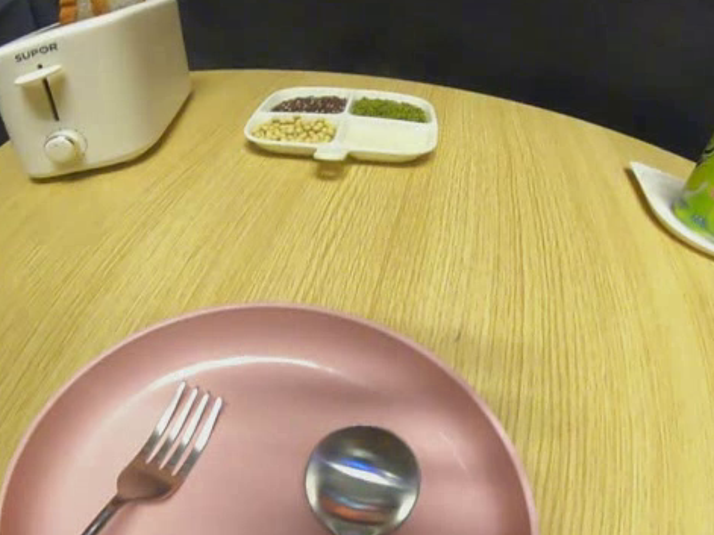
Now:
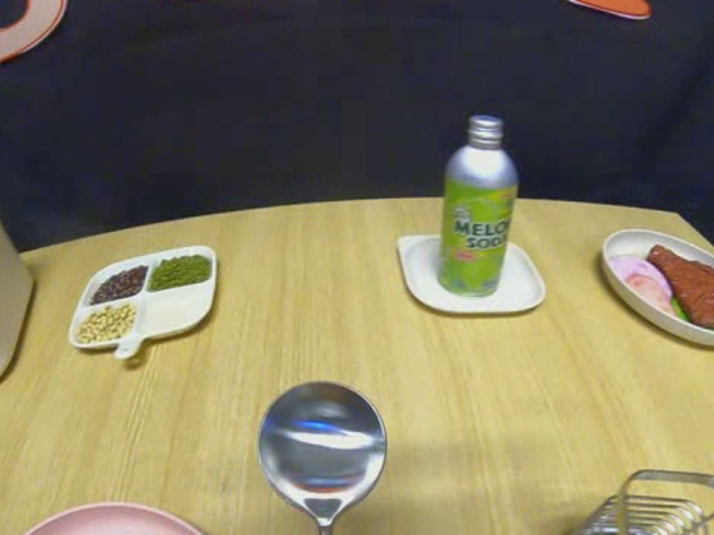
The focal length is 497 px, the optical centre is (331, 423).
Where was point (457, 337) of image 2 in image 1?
[699, 270]
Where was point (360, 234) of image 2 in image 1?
[585, 145]
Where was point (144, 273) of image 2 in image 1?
[343, 102]
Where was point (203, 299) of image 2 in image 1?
[423, 137]
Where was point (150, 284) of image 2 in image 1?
[353, 110]
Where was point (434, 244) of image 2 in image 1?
[666, 179]
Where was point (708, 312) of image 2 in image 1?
out of view
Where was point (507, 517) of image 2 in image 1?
out of view
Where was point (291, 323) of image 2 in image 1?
[530, 193]
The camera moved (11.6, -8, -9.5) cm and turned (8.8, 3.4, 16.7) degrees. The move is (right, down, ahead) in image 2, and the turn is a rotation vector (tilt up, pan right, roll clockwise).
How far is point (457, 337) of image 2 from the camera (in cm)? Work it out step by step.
Match in image 1: (699, 270)
Lens distortion: too large to triangulate
Depth ≈ 43.4 cm
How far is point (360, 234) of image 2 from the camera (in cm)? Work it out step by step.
Match in image 1: (585, 145)
Lens distortion: too large to triangulate
Depth ≈ 56.6 cm
